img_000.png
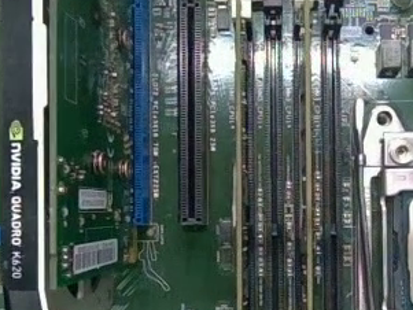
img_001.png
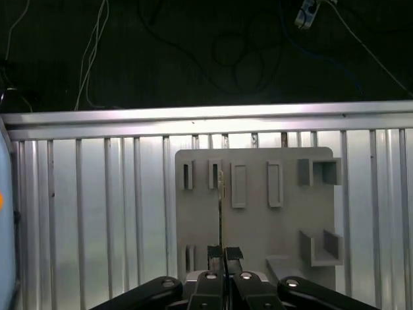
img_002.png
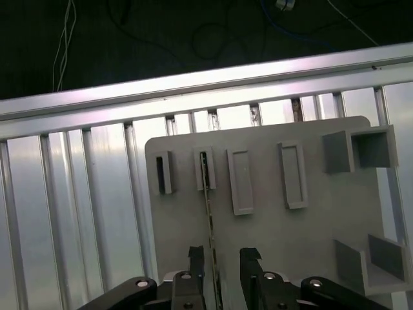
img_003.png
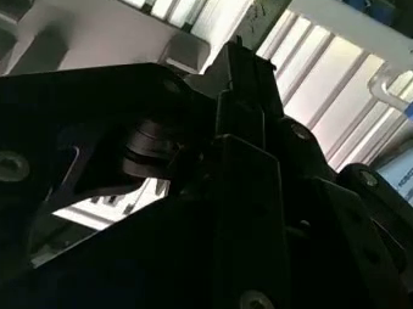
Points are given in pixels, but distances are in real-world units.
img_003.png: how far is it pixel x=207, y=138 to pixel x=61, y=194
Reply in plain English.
Around 3.8 cm.
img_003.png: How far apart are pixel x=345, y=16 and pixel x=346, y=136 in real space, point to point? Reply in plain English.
They're about 27.7 cm apart.
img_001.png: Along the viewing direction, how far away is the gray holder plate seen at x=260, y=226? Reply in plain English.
About 34.0 cm from the camera.
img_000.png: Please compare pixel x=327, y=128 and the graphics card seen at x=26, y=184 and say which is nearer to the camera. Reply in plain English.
The graphics card seen at x=26, y=184 is in front.
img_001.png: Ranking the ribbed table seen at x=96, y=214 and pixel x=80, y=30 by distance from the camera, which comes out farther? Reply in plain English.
Pixel x=80, y=30, I'd say.
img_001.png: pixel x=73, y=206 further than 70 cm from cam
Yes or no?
No
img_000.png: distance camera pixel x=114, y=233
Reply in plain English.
Approximately 16.7 cm.
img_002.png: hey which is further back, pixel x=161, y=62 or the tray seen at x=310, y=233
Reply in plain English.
Pixel x=161, y=62 is more distant.
